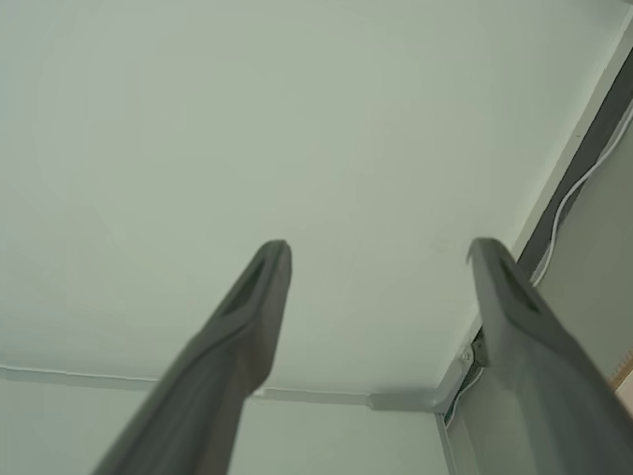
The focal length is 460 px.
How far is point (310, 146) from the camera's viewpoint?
62.7 cm

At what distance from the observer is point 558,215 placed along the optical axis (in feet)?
2.25

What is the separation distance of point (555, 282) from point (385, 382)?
0.40m

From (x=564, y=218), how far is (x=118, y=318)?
739 millimetres

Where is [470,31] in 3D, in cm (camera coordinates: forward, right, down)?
(53.5, 18.7, -25.1)

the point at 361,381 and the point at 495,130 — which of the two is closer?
the point at 495,130

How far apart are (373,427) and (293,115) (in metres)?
0.60

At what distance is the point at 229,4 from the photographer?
0.52 meters

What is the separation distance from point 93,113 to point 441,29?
0.44 metres

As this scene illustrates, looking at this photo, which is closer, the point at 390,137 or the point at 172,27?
the point at 172,27

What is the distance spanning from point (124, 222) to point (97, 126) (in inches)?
5.78

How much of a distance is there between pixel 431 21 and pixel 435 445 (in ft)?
2.43

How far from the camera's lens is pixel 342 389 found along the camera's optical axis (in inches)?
37.02

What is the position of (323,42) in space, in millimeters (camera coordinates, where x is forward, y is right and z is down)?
(543, 9, -233)

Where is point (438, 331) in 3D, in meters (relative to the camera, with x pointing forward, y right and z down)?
(0.853, 0.227, 0.175)

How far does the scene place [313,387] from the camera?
933 millimetres

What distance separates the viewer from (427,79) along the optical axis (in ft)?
1.87

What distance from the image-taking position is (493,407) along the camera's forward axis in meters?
0.83

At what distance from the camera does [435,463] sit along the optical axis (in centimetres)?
84.4

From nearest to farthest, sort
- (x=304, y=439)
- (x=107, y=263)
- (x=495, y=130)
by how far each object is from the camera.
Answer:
(x=495, y=130)
(x=107, y=263)
(x=304, y=439)

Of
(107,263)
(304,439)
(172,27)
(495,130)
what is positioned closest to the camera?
(172,27)

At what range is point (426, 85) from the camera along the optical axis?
57.6 cm
